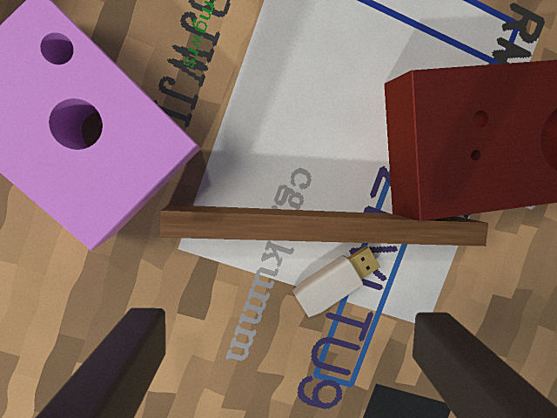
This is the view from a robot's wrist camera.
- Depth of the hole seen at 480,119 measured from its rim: 0.3 cm
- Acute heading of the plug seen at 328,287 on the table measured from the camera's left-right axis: 31 deg
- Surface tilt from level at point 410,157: 90 deg
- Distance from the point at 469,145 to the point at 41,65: 17.2 cm
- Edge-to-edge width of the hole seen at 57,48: 1.1 cm
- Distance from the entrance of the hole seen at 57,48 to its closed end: 1.9 cm
